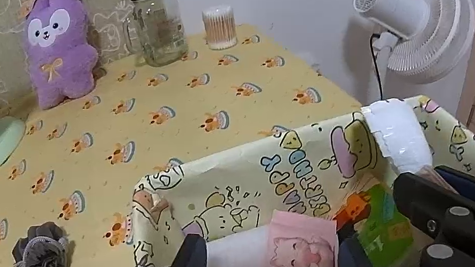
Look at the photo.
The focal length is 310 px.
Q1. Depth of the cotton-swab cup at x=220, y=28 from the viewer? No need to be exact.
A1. Roughly 510 millimeters

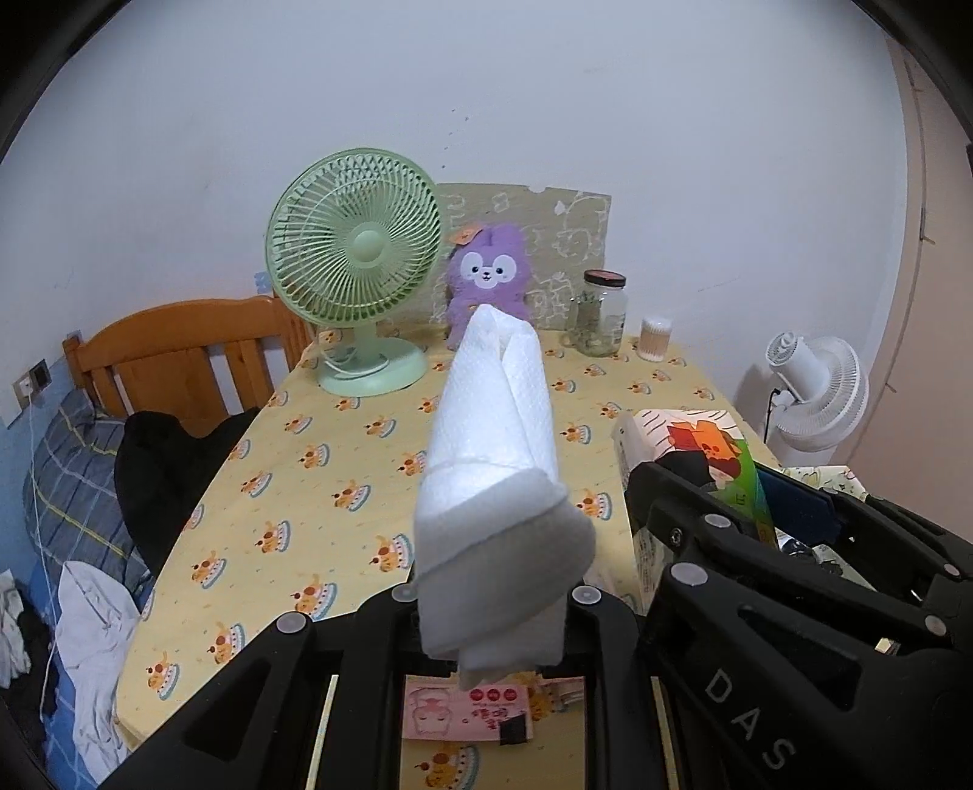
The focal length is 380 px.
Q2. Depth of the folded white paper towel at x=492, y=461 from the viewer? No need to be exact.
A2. Roughly 66 millimeters

